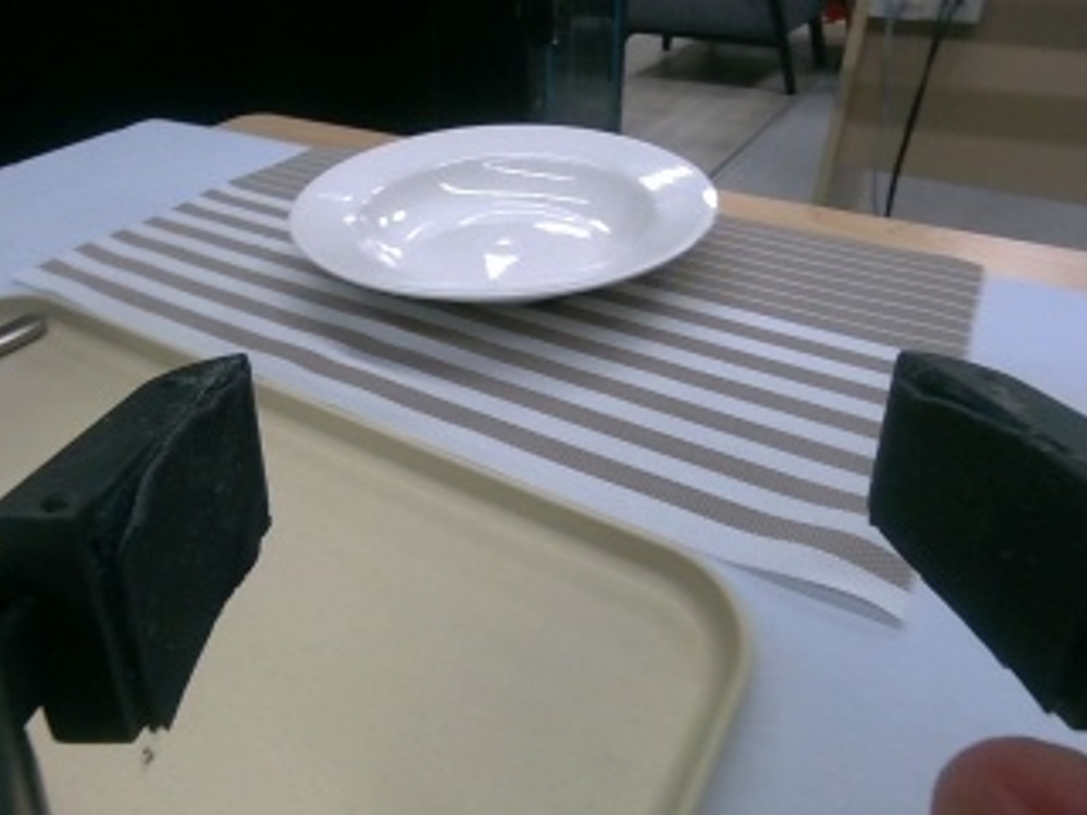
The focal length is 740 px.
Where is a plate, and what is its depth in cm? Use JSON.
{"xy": [504, 212], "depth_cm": 42.7}
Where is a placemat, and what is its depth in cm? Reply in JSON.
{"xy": [667, 399], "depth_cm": 29.6}
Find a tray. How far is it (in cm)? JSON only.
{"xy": [477, 657], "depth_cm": 20.2}
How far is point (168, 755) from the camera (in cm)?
18.3
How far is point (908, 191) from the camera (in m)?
1.439
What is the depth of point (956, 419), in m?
0.077
